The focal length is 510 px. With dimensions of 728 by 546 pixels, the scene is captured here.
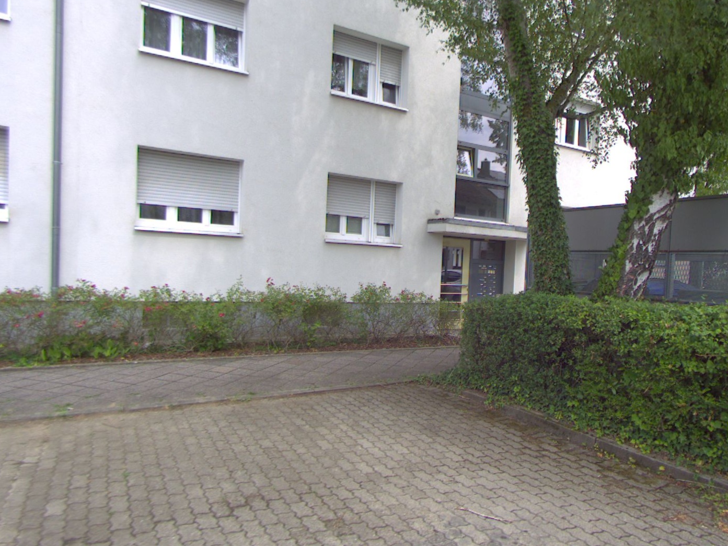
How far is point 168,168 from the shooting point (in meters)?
9.29

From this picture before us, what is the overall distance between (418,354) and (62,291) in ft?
17.5

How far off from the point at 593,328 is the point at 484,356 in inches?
64.0

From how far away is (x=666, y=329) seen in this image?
13.5 ft

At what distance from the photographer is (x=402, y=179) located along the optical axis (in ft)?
36.3

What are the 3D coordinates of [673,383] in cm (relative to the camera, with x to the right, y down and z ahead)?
(251, 86, 398)

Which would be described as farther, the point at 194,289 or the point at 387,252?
the point at 387,252

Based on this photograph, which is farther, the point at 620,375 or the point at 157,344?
the point at 157,344

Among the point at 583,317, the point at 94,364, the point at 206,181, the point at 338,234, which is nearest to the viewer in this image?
the point at 583,317

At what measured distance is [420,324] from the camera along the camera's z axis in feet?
32.6

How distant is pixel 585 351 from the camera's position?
4.65 meters

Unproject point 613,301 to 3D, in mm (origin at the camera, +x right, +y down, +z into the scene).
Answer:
(2610, 286, 5209)

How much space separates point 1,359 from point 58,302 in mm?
980

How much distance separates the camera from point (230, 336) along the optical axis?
374 inches

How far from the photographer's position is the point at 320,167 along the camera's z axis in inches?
403

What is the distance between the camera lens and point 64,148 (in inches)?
330

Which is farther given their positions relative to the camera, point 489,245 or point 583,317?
point 489,245

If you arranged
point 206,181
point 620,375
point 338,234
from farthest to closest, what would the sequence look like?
point 338,234 > point 206,181 > point 620,375

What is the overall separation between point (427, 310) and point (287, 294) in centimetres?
259

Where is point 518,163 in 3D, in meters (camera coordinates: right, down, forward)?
(1.90, -1.29, 6.23)

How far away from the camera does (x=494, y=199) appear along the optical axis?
1270 cm

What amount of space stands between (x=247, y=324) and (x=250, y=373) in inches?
80.5

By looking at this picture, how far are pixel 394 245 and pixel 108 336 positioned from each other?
5546 millimetres
